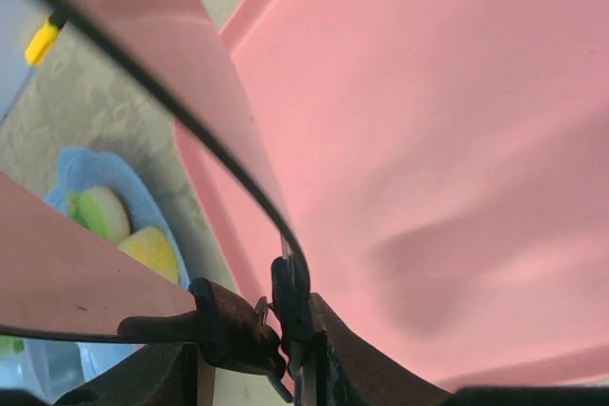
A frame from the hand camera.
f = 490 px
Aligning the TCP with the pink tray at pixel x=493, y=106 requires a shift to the right.
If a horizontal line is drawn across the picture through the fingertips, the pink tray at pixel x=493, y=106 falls above it.
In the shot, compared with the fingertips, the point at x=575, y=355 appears lower.
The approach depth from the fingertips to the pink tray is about 0.076 metres.
